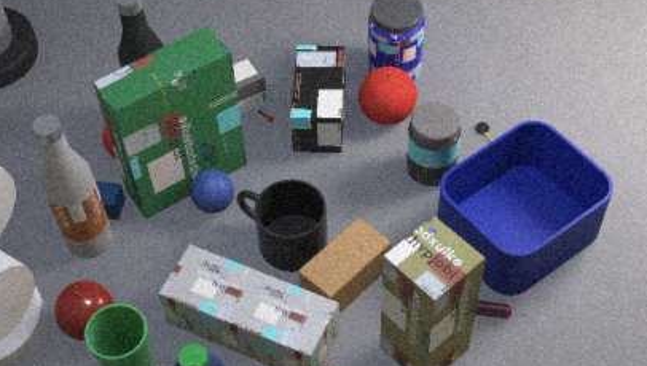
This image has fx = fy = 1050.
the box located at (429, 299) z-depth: 1.06 m
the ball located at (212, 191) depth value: 1.32 m
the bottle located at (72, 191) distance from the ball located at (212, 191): 0.19 m
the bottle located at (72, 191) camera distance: 1.22 m
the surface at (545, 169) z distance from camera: 1.37 m
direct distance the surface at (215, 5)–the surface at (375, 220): 0.46 m
